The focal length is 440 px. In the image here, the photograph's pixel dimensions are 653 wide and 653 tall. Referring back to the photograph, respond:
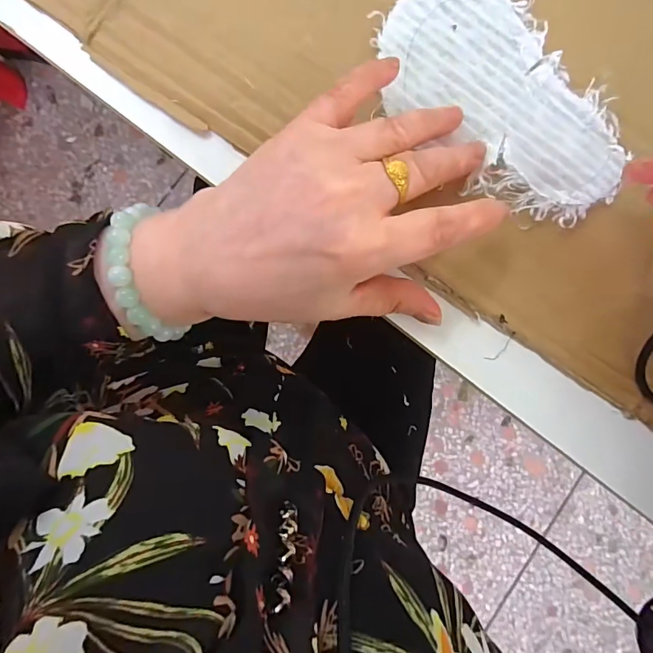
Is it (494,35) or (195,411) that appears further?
(195,411)

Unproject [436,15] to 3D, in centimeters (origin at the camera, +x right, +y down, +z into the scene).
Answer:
(5.8, -16.5, 21.8)

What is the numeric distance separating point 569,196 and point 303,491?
20.5 cm

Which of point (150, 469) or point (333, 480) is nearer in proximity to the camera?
point (150, 469)

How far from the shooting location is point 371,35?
21.6 centimetres

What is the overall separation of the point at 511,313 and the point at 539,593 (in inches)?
43.19

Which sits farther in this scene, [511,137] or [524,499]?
[524,499]

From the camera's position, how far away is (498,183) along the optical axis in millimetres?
217

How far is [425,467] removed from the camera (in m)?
1.040

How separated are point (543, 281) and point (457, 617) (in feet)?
0.540

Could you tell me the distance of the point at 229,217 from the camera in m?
0.185

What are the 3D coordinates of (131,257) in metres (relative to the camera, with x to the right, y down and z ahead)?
(-0.088, -0.032, 0.201)

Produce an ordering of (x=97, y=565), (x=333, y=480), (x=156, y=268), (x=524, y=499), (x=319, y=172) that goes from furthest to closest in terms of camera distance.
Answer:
(x=524, y=499)
(x=333, y=480)
(x=156, y=268)
(x=319, y=172)
(x=97, y=565)

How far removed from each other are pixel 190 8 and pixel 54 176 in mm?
992

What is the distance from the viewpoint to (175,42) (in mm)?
219

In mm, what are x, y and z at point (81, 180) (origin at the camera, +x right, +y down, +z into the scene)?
(-568, -344, 1021)

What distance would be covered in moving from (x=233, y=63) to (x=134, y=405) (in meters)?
0.200

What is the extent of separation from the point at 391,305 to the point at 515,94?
0.131 metres

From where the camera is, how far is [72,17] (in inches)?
8.60

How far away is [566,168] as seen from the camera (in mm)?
219

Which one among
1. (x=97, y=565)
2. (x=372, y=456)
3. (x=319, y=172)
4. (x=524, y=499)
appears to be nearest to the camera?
(x=97, y=565)

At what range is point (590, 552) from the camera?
105.5 centimetres

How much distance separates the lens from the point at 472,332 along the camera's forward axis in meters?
0.232
